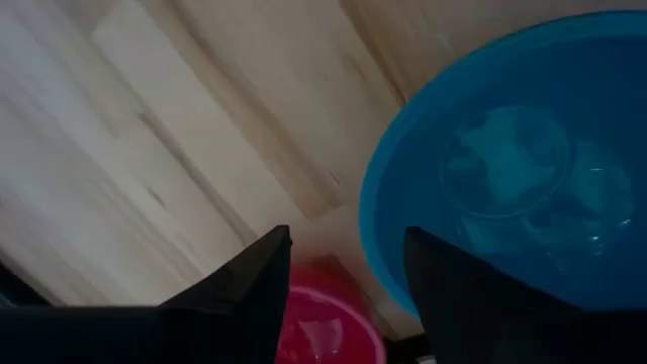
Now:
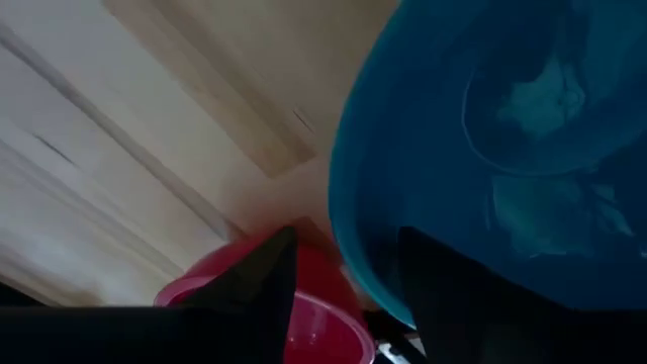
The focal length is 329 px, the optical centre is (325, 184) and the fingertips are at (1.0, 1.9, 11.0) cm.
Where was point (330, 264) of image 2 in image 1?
[352, 290]
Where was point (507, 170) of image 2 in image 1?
[472, 213]
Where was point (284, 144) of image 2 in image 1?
[320, 193]
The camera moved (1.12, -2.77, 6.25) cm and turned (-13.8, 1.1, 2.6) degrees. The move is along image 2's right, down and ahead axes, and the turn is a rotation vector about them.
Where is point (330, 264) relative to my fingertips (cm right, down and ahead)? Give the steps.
Match in image 1: (352, 290)
Lens distortion: small
Corrected for the turn = (352, 290) rotated by (13.8, -1.1, -2.6) degrees = (347, 206)
Parallax in y = 206 - 264 = -58 px
Pixels from centre = 206 - 184 = 22 px
Depth = (focal length × move down - pixels from centre × move ahead) / parallax = (329 × (-2.77) - 22 × 6.25) / (-58) = (-911.33 - 137.5) / (-58) = -1048.83 / (-58) = 18.1 cm
Right of the camera = (x - centre x) × depth / focal length = (330 - 325) × 18.1 / 329 = 0.3 cm
Down from the camera = (y - centre y) × depth / focal length = (264 - 184) × 18.1 / 329 = 4.4 cm
From the fingertips = (right, down, depth) - fingertips = (0.3, 4.4, 18.1) - (1.0, 1.9, 11.0) = (-0.7, 2.5, 7.1) cm
If I closed now, would that point be between the fingertips? no
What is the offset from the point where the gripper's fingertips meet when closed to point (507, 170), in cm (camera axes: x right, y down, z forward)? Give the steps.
Match in image 1: (472, 213)
Lens distortion: small
Corrected for the turn = (472, 213) rotated by (13.8, -1.1, -2.6) degrees = (465, 127)
Parallax in y = 127 - 170 = -43 px
Pixels from centre = 127 - 184 = -57 px
Depth = (focal length × move down - pixels from centre × move ahead) / parallax = (329 × (-2.77) - (-57) × 6.25) / (-43) = (-911.33 - (-356.25)) / (-43) = -555.08 / (-43) = 12.9 cm
Right of the camera = (x - centre x) × depth / focal length = (507 - 325) × 12.9 / 329 = 7.1 cm
Down from the camera = (y - centre y) × depth / focal length = (170 - 184) × 12.9 / 329 = -0.5 cm
From the fingertips = (right, down, depth) - fingertips = (7.1, -0.5, 12.9) - (1.0, 1.9, 11.0) = (6.1, -2.4, 1.9) cm
If I closed now, would that point be between the fingertips? no
